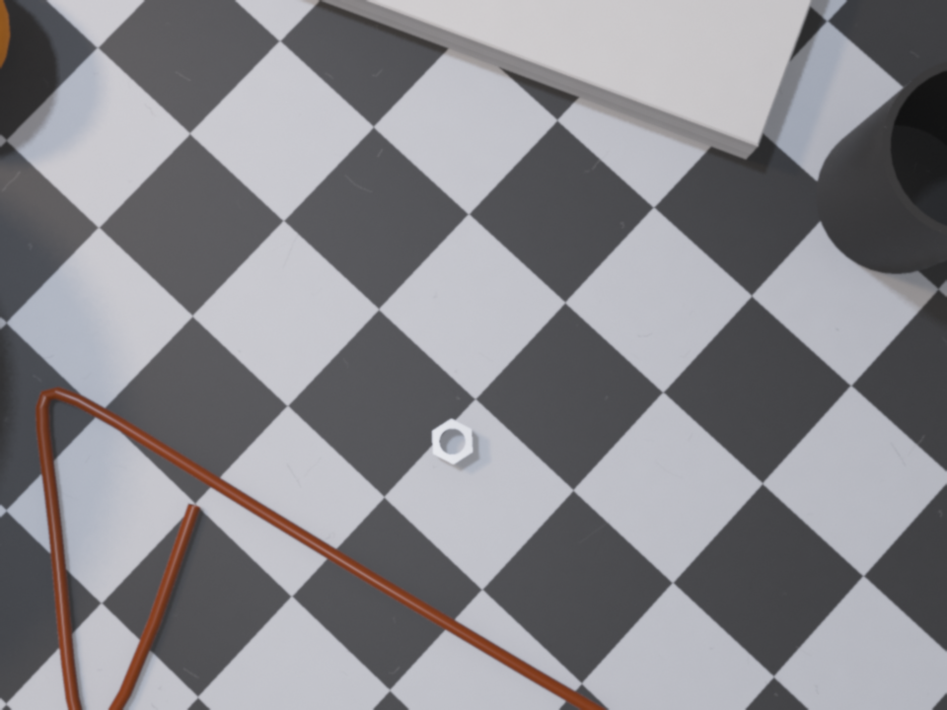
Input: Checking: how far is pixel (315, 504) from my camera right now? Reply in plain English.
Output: Somewhere near 446 mm.
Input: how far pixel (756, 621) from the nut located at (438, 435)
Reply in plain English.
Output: About 151 mm.
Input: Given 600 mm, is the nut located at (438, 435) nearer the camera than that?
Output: yes
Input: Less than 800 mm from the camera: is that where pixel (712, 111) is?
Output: yes
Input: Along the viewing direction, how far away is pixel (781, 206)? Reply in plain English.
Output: Roughly 456 mm from the viewpoint.
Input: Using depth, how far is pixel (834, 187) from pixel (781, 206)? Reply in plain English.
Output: approx 27 mm
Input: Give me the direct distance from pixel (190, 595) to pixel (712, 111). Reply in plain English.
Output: 291 mm or so.
